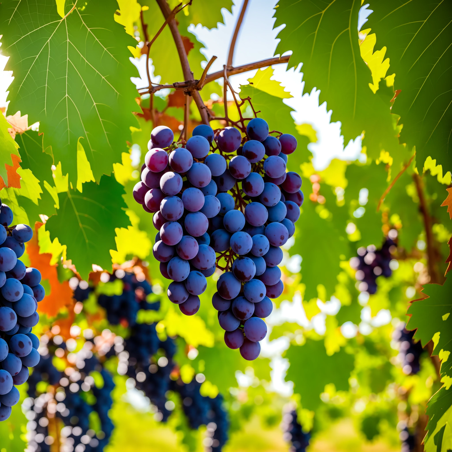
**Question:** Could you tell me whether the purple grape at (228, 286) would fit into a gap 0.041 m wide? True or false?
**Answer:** true

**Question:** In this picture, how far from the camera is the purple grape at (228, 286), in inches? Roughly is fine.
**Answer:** ~17 in

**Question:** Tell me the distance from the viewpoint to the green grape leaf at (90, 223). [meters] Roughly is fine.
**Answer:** ~0.58 m

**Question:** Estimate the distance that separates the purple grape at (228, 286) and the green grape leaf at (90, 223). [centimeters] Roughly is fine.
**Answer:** ~19 cm

